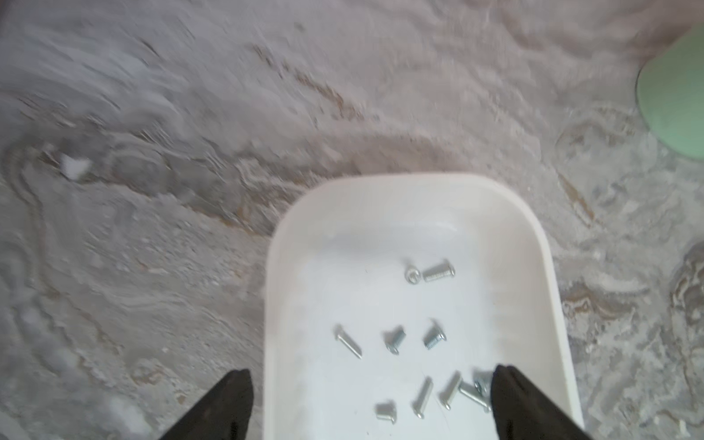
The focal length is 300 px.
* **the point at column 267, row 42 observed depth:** 26.2 cm.
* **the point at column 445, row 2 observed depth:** 26.8 cm.
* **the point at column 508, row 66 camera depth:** 25.5 cm.
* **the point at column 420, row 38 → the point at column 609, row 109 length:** 17.9 cm.
